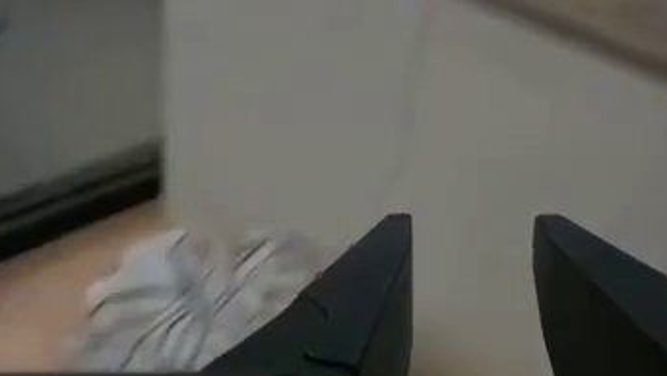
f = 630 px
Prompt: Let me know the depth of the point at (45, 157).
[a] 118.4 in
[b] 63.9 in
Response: b

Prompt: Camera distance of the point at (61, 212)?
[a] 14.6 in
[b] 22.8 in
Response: a

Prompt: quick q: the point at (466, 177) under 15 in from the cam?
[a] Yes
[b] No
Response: a

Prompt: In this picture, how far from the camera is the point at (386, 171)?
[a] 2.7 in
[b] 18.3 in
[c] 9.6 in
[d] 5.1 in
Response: c

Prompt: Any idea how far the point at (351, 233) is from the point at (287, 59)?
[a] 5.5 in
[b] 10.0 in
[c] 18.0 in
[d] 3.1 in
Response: d

